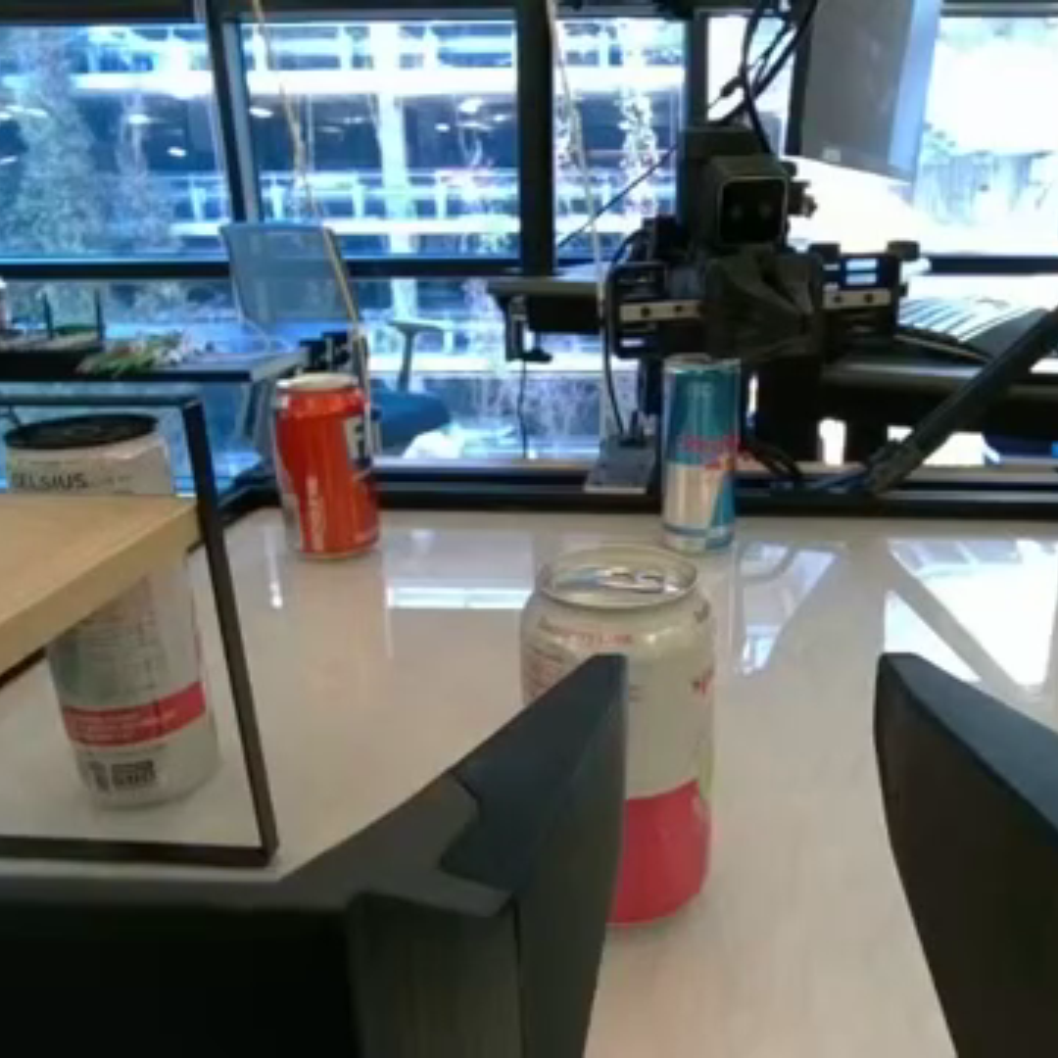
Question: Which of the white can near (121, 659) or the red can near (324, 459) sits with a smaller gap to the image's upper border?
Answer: the red can

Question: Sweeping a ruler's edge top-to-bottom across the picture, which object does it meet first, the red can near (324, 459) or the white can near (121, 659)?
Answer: the red can

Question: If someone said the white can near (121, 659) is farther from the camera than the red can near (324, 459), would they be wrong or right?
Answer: wrong

